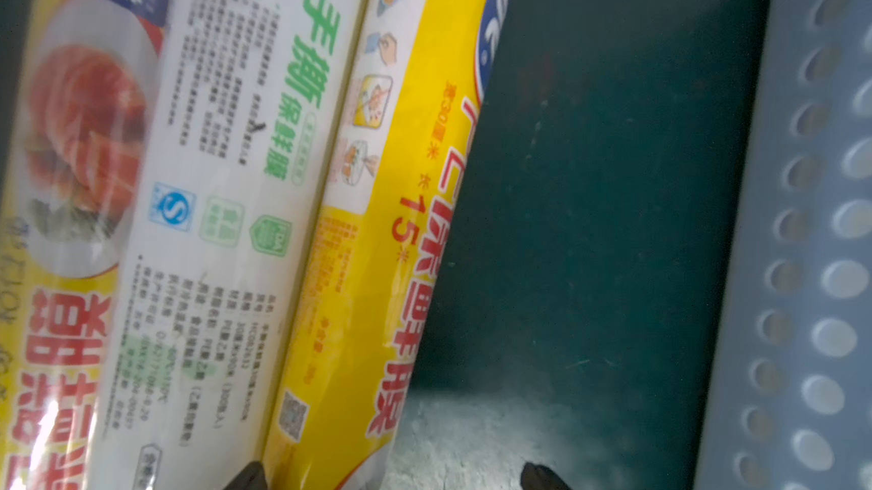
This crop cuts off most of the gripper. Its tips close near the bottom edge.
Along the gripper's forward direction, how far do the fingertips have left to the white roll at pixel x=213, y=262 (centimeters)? 1.2 cm
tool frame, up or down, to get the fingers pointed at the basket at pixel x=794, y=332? up
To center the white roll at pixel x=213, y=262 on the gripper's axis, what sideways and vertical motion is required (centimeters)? 4.4 cm left / 5.8 cm up
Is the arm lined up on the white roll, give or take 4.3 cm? no
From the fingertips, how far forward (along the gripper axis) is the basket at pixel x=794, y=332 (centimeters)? 2.2 cm
